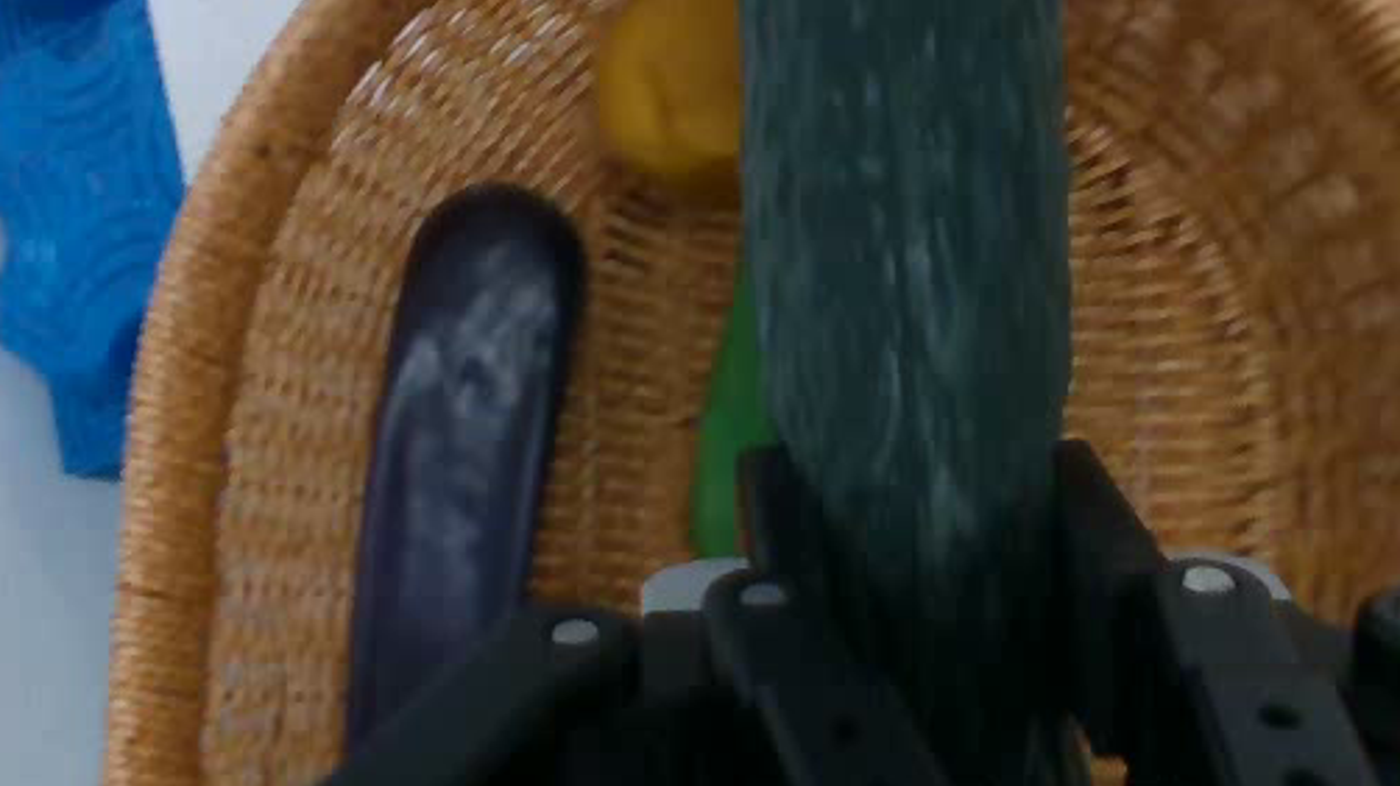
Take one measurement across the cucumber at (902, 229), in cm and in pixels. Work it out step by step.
Physical span ≈ 3.3 cm
Endpoints: (746, 238), (1066, 221)
Span in the image = √((1066 − 746)² + (238 − 221)²) = 320 px
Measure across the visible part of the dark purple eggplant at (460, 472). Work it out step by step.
Physical span ≈ 3.5 cm
Endpoints: (372, 456), (545, 488)
Span in the image = √((545 − 372)² + (488 − 456)²) = 176 px
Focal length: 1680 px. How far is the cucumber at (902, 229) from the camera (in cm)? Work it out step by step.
Depth = focal length × physical span ÷ span in the image = 1680 × 3.3 ÷ 320 = 17.3 cm
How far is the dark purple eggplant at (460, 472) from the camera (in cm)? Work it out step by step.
Depth = focal length × physical span ÷ span in the image = 1680 × 3.5 ÷ 176 = 33.4 cm
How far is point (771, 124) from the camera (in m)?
0.177
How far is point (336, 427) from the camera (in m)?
0.357
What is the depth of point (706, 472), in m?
0.295
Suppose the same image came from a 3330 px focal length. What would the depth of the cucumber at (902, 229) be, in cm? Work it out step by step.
Depth = focal length × physical span ÷ span in the image = 3330 × 3.3 ÷ 320 = 34.3 cm
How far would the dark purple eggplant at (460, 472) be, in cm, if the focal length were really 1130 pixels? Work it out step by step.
Depth = focal length × physical span ÷ span in the image = 1130 × 3.5 ÷ 176 = 22.5 cm
